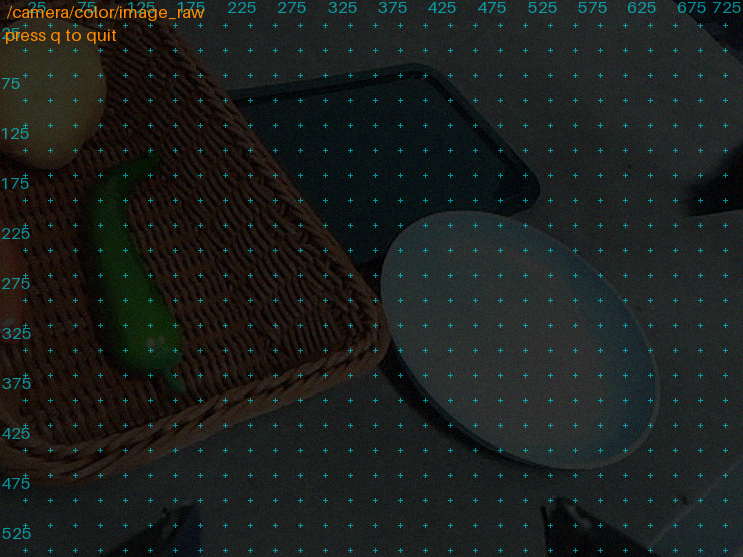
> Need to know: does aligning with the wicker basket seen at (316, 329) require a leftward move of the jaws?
Yep
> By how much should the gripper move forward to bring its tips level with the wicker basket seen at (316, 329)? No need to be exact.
Along the gripper's pointing direction, the wicker basket seen at (316, 329) lies ahead of the fingertips by 272 mm.
